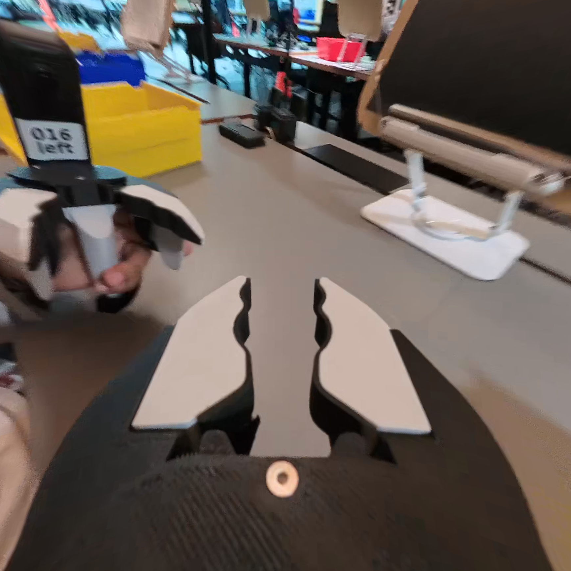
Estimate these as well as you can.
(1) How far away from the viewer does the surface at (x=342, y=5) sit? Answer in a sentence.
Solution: The camera is 165.6 cm from the surface at (x=342, y=5).
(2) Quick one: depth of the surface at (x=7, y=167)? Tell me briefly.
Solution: Around 49.8 cm.
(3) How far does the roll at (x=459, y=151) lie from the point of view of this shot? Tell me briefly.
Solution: 30.3 cm or so.
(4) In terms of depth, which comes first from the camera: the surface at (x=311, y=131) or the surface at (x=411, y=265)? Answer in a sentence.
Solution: The surface at (x=411, y=265) is in front.
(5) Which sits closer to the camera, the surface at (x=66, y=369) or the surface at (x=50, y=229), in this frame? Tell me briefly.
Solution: Going with the surface at (x=50, y=229).
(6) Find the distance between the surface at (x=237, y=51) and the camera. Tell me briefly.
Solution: 251.6 cm from the camera.
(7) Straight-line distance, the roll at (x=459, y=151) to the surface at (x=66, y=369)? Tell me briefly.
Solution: Approximately 45.7 cm.
